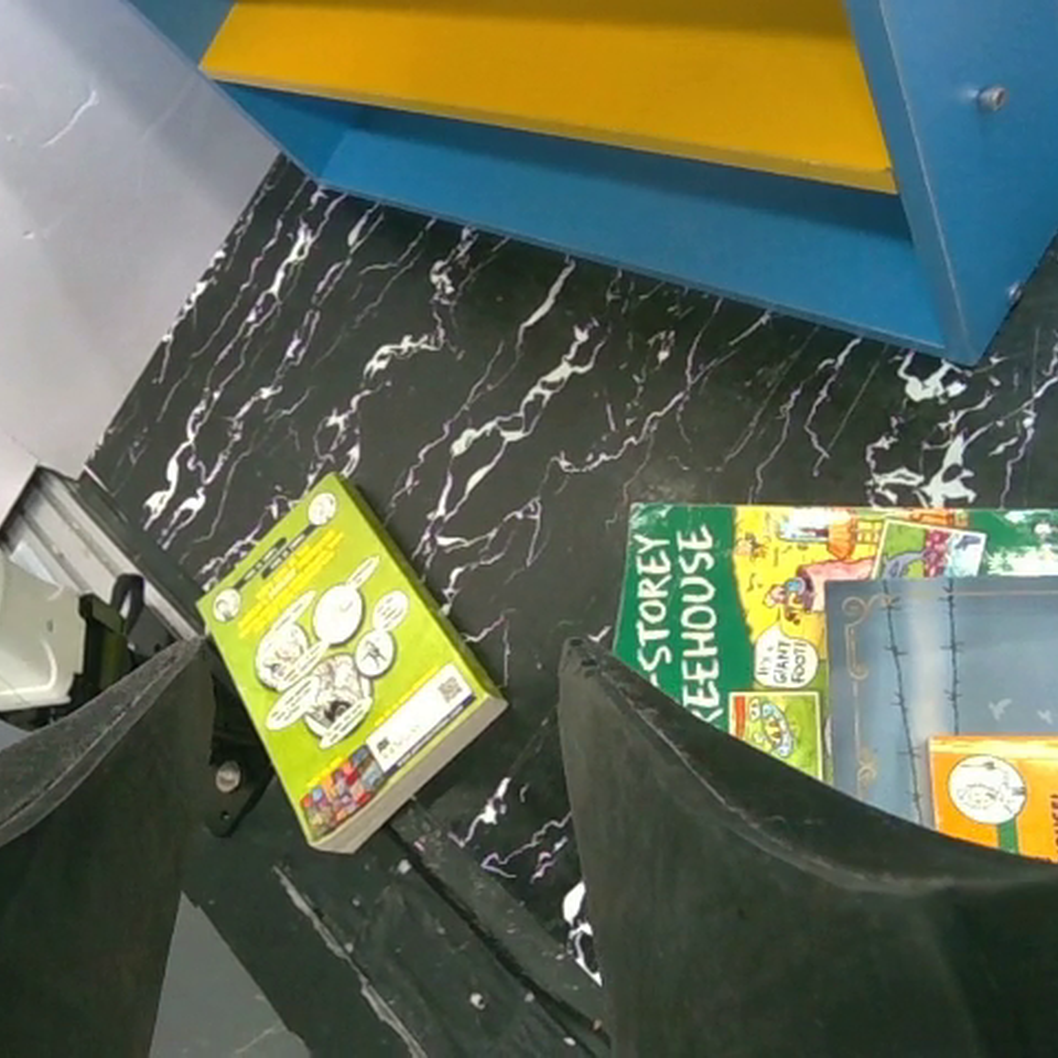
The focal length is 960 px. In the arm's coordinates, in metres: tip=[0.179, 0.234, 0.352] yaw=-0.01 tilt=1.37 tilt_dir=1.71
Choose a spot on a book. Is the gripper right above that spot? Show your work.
Book: pixel (355, 673)
Spot straight below the gripper: (843, 863)
Error right in the image ≈ -0.237 m
Error up in the image ≈ 0.122 m
Image right, in the arm's axes = (cos(yaw), sin(yaw)) = (cos(-0.01), sin(-0.01)) = (1.000, -0.010)
Image up, in the arm's axes = (-sin(yaw), cos(yaw)) = (0.010, 1.000)
Move = error right * image right + error up * image up = -0.237 * (1.000, -0.010) + 0.122 * (0.010, 1.000) = (-0.236, 0.124) m
New position = tip + move = (0.179, 0.234) + (-0.236, 0.124) = (-0.057, 0.358) m
Length of the move = sqrt((-0.236)^2 + 0.124^2) = 0.267 m
Lined up (within 0.02 m)? 0.267 >= 0.02, so no
